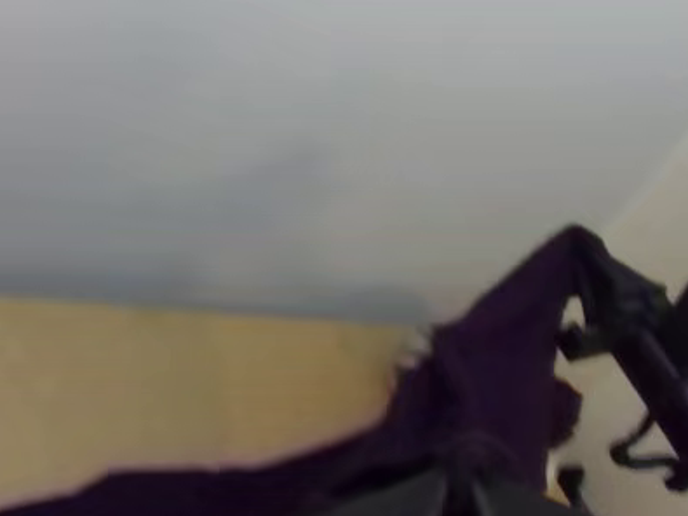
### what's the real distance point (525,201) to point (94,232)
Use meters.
That's roughly 0.667 m.

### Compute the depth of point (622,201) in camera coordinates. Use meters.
Somewhere near 1.091 m.

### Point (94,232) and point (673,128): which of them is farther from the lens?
The farther one is point (673,128).

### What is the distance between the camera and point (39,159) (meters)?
I'd estimate 0.573 m.

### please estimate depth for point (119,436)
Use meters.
Point (119,436) sits about 0.613 m away.

